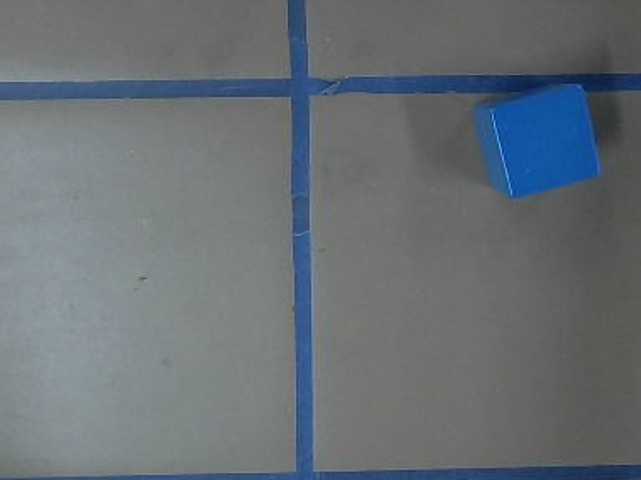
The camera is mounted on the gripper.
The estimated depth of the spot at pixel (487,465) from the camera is 484mm.
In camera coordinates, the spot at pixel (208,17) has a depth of 434mm.
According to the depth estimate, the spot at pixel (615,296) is 464mm from the camera.
